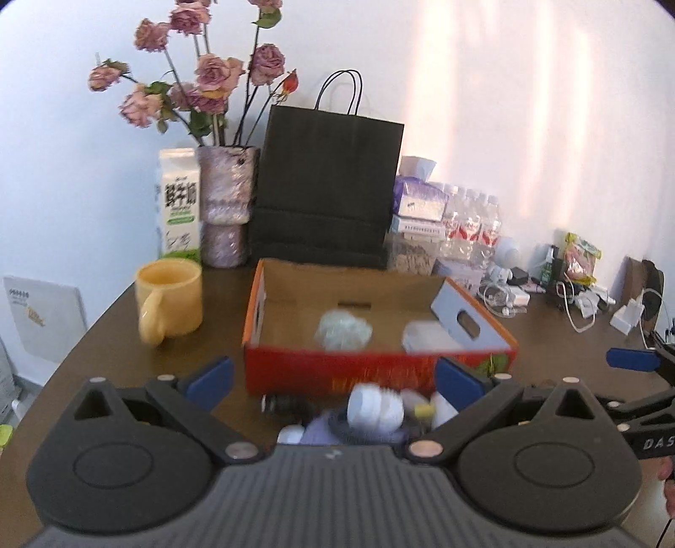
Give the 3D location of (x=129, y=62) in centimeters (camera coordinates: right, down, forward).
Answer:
(-49.0, -52.3, 49.0)

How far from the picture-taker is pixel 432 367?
32.7 centimetres

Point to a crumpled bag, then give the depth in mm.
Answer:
[344, 331], 371 mm

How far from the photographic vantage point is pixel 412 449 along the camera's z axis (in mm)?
60

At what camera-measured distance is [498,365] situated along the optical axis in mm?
348

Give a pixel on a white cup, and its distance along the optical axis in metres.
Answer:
(376, 407), 0.257 metres

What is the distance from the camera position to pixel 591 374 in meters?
0.419

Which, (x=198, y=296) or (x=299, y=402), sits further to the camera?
(x=198, y=296)

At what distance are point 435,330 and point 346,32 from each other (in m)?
0.638

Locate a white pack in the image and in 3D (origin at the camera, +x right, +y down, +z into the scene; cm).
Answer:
(426, 337), at (12.3, 7.6, 40.9)

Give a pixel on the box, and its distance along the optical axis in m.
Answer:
[371,371], 0.316 m

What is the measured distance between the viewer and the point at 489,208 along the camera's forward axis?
70.1cm

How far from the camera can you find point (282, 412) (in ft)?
0.968

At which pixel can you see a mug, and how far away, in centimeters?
(169, 302), 35.8 centimeters

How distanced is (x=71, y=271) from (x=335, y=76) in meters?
0.873

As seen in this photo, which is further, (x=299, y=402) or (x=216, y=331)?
(x=216, y=331)

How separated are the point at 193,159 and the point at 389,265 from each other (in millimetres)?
440

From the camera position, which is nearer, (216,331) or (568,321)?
(216,331)

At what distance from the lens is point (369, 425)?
0.254m

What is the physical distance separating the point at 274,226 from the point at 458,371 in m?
0.523

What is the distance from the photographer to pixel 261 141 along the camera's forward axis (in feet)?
1.990

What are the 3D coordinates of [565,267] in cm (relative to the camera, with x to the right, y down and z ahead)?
(69.5, -4.0, 76.8)
